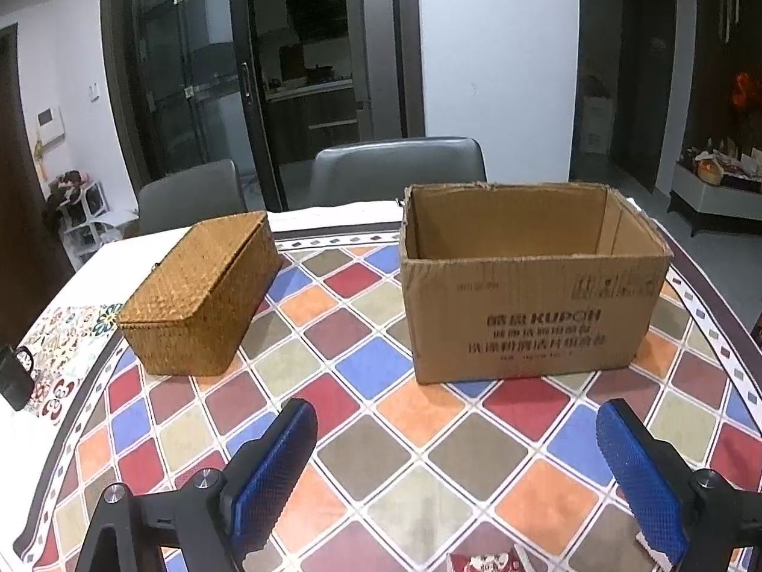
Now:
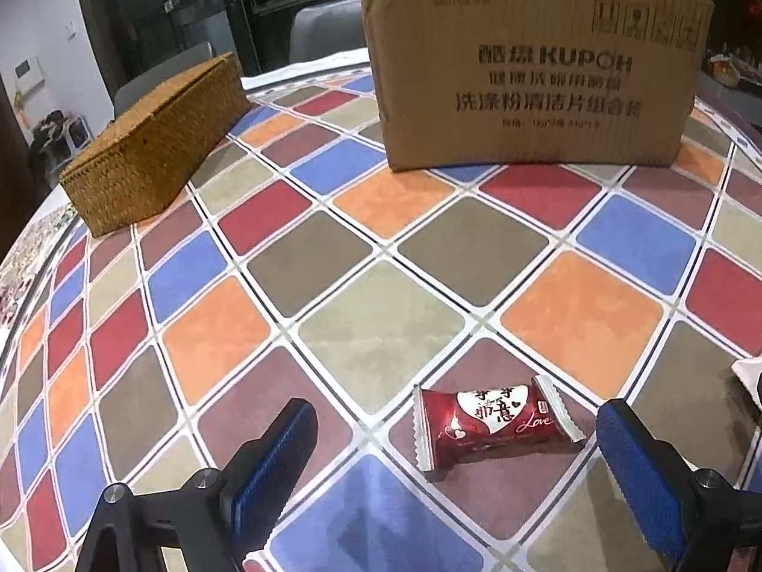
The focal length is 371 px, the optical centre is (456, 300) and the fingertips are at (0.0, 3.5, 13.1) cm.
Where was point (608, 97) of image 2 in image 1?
[580, 337]
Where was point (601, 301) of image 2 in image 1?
[558, 495]
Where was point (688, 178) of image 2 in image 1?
[642, 374]
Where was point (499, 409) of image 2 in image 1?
[493, 566]
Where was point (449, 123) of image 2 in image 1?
[462, 358]
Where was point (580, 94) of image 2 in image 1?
[559, 338]
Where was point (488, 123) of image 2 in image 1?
[491, 358]
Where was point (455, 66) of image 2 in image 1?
[469, 328]
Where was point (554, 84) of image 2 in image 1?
[540, 334]
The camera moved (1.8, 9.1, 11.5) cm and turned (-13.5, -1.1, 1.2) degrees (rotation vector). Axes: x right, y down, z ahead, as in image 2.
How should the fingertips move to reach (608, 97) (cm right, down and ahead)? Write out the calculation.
Same point in image 1: (580, 337)
Lens distortion: too large to triangulate
Estimated depth ≈ 20.9 cm
Right of the camera ≈ 10.3 cm
Down from the camera ≈ -13.7 cm
From the fingertips = (right, down, depth) − fingertips = (10.3, -13.7, 20.9) − (0.0, 3.5, 13.1) = (10.3, -17.2, 7.8) cm
Is that point where the fingertips would close? no
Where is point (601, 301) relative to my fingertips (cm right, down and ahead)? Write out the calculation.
Same point in image 1: (558, 495)
Lens distortion: too large to triangulate
Estimated depth ≈ 18.1 cm
Right of the camera ≈ 7.5 cm
Down from the camera ≈ 0.1 cm
From the fingertips = (right, down, depth) − fingertips = (7.5, 0.1, 18.1) − (0.0, 3.5, 13.1) = (7.5, -3.4, 5.0) cm
Is that point where the fingertips would close? no
